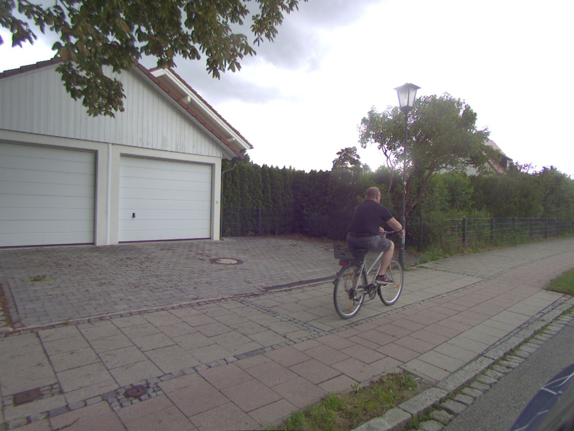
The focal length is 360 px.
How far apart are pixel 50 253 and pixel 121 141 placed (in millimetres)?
3168

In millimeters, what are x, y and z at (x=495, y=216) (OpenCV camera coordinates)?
(8729, 45, 15500)

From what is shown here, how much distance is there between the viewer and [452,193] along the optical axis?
48.1 feet

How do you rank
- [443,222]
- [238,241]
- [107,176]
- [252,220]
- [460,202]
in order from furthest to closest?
[460,202], [252,220], [443,222], [238,241], [107,176]

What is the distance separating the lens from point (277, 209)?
14488 mm

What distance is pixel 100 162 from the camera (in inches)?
337

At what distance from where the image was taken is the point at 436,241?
37.4ft

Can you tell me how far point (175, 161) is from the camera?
399 inches

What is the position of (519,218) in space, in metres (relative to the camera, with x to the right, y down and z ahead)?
(9.96, 0.14, 15.94)

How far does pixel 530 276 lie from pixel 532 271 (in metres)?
0.60

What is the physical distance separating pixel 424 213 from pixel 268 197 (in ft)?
19.0

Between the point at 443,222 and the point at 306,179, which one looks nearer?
the point at 443,222

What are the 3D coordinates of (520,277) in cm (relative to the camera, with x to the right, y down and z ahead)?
(496, 128, 793)

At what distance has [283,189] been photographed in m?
14.8

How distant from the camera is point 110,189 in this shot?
28.7 feet

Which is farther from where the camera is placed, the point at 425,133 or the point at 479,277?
the point at 425,133

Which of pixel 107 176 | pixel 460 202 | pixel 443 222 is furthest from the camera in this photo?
pixel 460 202

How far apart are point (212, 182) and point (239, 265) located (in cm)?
418

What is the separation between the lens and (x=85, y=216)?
852 cm

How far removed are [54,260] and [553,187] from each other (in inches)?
953

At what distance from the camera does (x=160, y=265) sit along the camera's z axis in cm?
697

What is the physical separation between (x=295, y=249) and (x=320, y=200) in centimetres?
461
